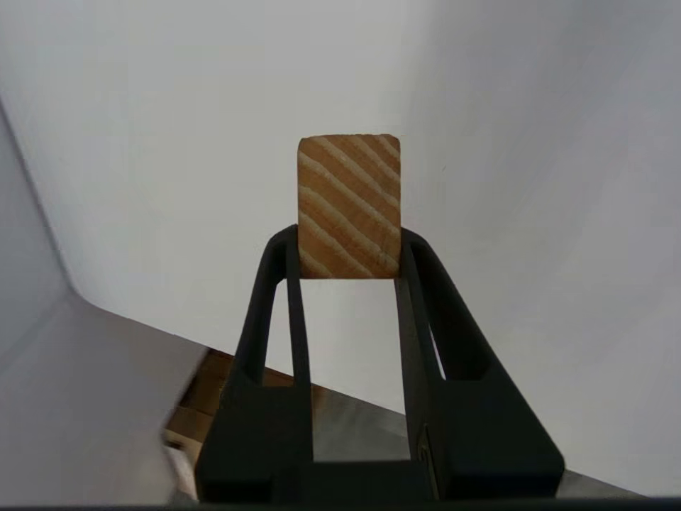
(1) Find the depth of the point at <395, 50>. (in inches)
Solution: About 8.8 in
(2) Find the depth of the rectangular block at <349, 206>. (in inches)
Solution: About 4.3 in
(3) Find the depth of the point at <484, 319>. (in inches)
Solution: About 12.6 in
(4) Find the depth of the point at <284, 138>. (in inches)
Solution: About 10.7 in
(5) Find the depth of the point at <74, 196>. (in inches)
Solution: About 14.2 in
